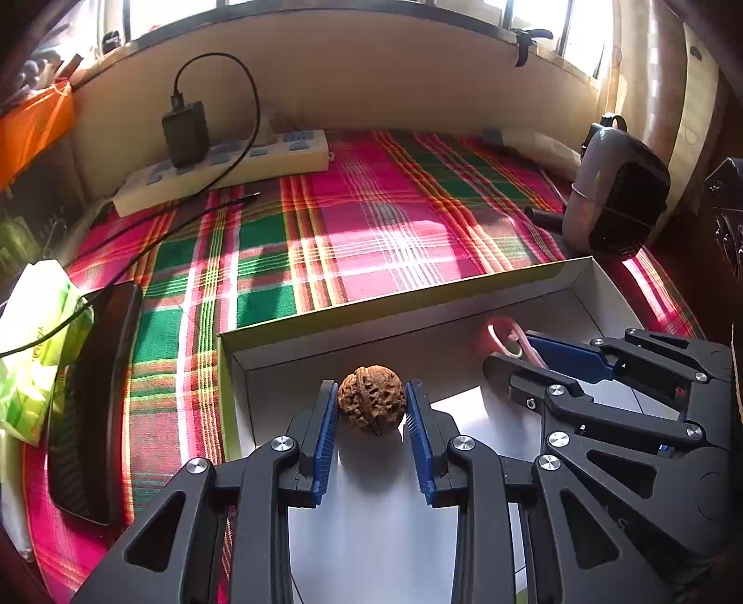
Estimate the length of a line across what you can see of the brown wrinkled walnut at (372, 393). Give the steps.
Actual size ≈ 2.8 cm
Edges: (362, 431), (381, 366)
Size in pixels = √((381 - 362)² + (431 - 366)²) = 68 px
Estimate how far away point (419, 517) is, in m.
0.10
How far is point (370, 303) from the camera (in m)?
0.12
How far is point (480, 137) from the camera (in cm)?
38.7
